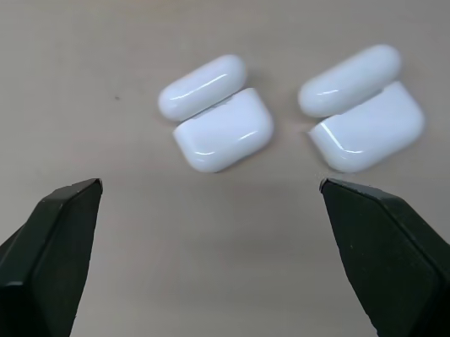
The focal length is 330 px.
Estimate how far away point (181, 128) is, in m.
0.175
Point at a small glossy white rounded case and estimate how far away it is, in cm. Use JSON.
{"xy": [219, 136], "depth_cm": 16.8}
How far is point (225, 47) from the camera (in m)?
0.192
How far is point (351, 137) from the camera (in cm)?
15.6
